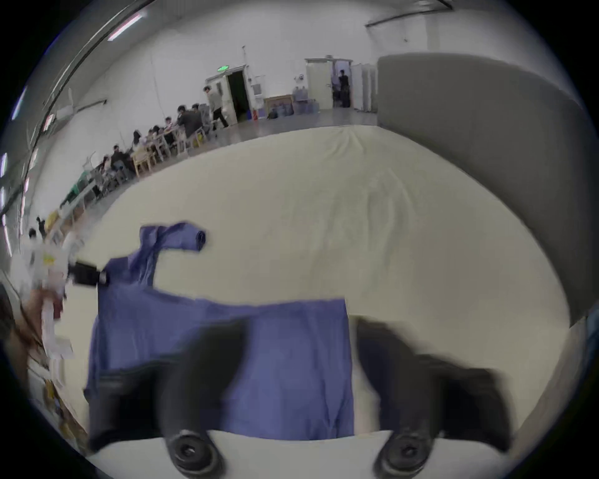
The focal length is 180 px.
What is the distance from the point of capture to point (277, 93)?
476.1cm

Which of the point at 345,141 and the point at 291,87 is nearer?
the point at 345,141

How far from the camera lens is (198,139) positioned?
352.3 cm

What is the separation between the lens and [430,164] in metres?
0.51

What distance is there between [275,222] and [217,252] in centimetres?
13.8

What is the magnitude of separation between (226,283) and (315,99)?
7106mm

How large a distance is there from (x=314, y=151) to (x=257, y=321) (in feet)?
2.13

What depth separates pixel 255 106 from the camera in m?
4.88

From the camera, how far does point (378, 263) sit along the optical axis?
10.64 inches

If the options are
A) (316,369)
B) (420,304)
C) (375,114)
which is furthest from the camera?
(375,114)

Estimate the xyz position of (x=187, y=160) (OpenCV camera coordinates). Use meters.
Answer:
(-0.740, -0.529, 0.951)

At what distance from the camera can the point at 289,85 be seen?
4612mm

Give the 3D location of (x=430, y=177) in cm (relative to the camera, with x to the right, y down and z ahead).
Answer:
(41.8, -19.8, 44.3)

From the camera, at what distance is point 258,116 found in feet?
16.88

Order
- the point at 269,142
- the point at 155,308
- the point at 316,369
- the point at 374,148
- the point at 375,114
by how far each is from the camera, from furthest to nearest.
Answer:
the point at 375,114 > the point at 269,142 > the point at 374,148 > the point at 155,308 > the point at 316,369

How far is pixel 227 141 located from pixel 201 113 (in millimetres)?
1355

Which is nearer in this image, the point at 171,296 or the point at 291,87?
the point at 171,296

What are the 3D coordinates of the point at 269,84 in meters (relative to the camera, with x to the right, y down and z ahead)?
(-1.037, -5.313, 4.474)

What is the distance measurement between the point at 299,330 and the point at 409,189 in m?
0.43

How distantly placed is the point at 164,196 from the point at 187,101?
6891 mm

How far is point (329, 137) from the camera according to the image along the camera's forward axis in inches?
31.24

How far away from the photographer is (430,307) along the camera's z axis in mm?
203

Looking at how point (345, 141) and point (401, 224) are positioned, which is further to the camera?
point (345, 141)
